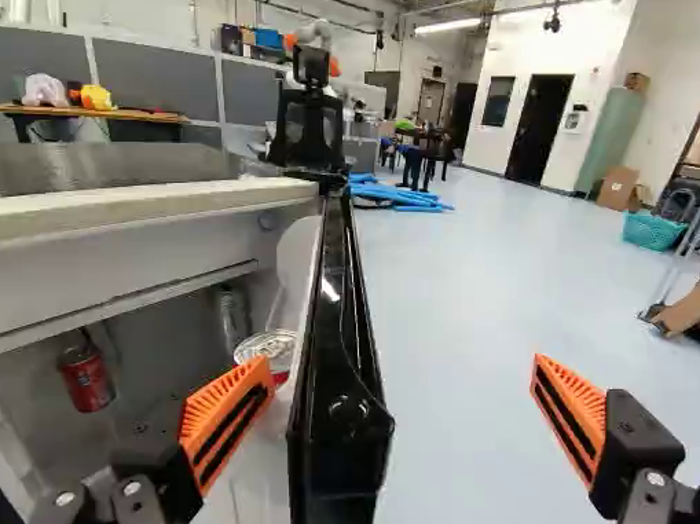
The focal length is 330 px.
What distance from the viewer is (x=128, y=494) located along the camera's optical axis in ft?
0.343

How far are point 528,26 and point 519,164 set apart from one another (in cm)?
244.4

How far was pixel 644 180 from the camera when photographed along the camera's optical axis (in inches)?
204.98

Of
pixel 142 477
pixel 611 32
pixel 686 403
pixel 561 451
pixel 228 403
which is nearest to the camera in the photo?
pixel 142 477

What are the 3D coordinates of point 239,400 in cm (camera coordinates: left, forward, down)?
(4.8, 15.0, 6.2)

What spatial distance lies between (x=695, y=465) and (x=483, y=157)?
7352mm

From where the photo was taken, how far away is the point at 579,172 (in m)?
5.464

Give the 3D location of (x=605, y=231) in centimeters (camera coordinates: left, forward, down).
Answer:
(-330.3, 383.6, -40.9)

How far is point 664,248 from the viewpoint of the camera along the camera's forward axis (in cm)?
325.5

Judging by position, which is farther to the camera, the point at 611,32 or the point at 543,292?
the point at 611,32

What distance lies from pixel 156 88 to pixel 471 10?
701.8 cm

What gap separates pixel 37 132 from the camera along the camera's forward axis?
8.802ft

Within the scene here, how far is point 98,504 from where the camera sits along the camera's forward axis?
0.107 meters

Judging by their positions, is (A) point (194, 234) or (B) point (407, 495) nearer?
(A) point (194, 234)

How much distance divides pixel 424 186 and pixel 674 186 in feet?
9.937

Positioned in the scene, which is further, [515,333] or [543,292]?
[543,292]

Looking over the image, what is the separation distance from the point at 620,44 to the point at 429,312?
6.081 metres

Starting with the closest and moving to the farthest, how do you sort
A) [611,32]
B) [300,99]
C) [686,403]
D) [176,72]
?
1. [686,403]
2. [300,99]
3. [176,72]
4. [611,32]

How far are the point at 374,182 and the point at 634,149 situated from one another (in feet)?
16.555

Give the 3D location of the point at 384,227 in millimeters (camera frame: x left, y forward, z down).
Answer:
(-328, 3066, -314)

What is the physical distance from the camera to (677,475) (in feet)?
2.842

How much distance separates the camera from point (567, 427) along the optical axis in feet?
0.406

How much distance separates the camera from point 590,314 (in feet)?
6.023
